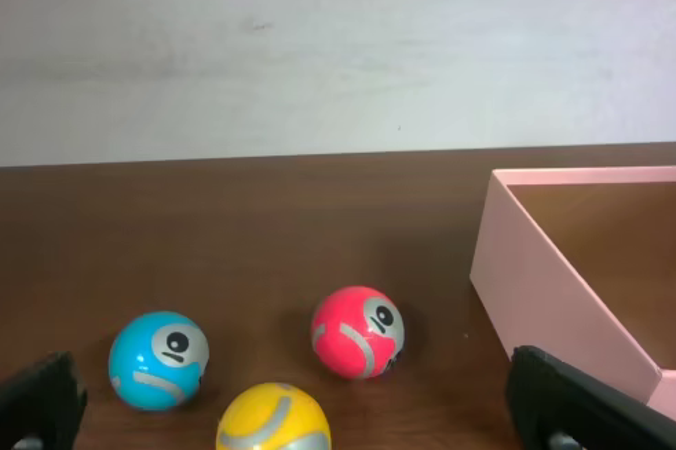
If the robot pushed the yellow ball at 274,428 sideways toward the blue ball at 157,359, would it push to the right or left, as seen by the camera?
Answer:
left
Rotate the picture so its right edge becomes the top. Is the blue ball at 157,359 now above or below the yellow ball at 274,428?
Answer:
below
